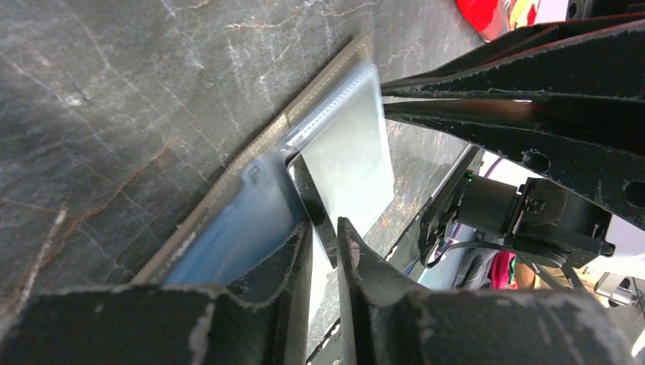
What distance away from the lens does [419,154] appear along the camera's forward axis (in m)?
0.266

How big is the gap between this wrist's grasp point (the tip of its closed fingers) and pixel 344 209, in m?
0.021

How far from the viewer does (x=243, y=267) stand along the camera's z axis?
0.124 m

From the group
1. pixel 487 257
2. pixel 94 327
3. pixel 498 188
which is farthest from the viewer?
pixel 487 257

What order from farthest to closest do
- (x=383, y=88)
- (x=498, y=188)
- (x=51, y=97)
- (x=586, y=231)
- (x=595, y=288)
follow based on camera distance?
(x=595, y=288) → (x=498, y=188) → (x=586, y=231) → (x=383, y=88) → (x=51, y=97)

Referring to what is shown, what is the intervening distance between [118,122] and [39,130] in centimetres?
1.5

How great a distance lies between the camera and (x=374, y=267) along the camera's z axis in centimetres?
8.8

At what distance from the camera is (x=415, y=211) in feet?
1.010

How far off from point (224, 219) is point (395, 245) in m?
0.206

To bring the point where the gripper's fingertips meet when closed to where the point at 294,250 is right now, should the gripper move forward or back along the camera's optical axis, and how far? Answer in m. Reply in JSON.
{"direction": "back", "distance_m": 0.048}

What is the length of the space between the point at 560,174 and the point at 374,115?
7.9cm

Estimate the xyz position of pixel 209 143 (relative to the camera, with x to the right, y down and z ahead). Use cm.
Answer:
(-3.6, -1.2, 10.1)

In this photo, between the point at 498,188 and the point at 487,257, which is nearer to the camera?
the point at 498,188

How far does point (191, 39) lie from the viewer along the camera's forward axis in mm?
86

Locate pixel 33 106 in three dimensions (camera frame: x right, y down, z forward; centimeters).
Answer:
(-5.8, -1.5, 6.5)

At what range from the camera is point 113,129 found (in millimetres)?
77

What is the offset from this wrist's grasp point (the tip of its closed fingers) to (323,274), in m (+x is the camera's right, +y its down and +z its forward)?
(0.000, 0.033, 0.035)

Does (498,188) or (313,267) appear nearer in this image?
(313,267)

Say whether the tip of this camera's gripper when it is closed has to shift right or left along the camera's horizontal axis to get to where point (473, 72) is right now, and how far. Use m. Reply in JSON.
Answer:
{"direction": "right", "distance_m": 0.059}

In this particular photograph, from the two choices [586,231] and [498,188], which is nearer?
[586,231]

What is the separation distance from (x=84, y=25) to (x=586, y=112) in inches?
5.57

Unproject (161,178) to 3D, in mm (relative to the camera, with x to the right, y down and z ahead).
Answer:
(-46, -1, 91)

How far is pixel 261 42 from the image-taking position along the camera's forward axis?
0.344 ft

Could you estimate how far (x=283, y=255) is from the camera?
9.8cm

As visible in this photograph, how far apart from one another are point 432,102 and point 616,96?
0.223 feet

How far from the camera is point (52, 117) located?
6.8 cm

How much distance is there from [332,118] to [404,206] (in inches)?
6.28
